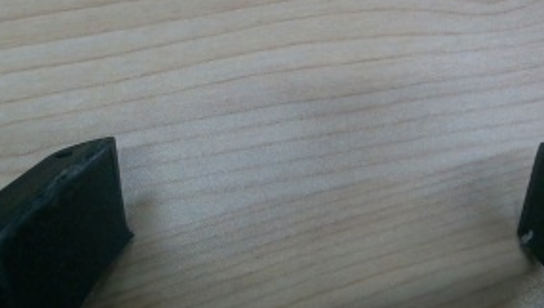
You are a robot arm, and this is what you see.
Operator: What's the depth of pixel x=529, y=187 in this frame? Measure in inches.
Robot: 3.2 inches
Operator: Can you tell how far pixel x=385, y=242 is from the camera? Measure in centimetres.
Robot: 9.6 centimetres
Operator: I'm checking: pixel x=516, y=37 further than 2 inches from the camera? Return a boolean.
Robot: True
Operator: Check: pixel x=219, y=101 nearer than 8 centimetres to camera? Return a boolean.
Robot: False
